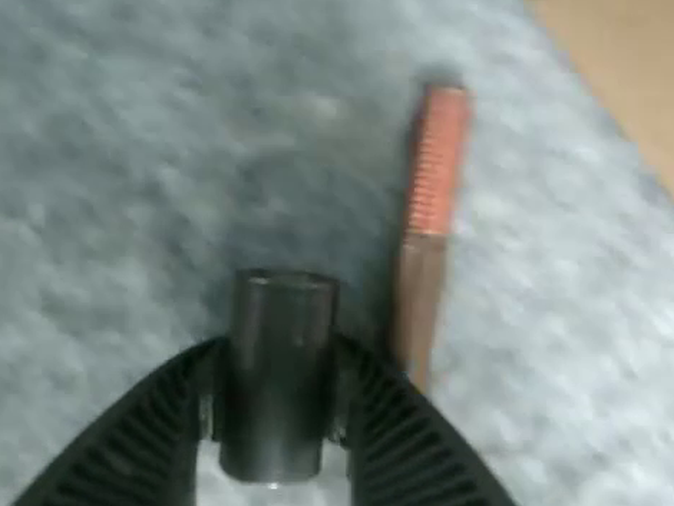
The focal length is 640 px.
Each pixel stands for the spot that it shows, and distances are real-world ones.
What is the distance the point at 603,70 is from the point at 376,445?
3.03 inches

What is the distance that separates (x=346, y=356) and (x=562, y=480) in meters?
0.055

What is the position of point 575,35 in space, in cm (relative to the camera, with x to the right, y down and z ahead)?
(4.3, -3.9, 11.7)

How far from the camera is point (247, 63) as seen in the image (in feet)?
0.390

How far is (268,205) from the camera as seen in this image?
0.122 meters

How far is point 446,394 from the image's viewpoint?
5.10 inches

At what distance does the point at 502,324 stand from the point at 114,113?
0.085 meters

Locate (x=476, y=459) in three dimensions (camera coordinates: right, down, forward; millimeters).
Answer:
(19, 29, 92)

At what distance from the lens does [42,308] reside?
11.9cm

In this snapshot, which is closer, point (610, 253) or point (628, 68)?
point (628, 68)

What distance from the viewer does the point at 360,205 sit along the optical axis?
0.124 metres

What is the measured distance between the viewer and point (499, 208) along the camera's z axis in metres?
0.127

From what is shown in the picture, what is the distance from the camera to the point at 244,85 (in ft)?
0.391

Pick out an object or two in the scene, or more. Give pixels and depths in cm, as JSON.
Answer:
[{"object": "copper bolt", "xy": [426, 217], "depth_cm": 11.8}, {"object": "black sleeve", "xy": [278, 320], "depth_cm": 10.6}]

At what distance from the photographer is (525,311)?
0.426 ft

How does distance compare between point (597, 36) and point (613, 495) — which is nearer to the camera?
point (597, 36)

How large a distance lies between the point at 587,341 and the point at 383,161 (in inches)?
2.15
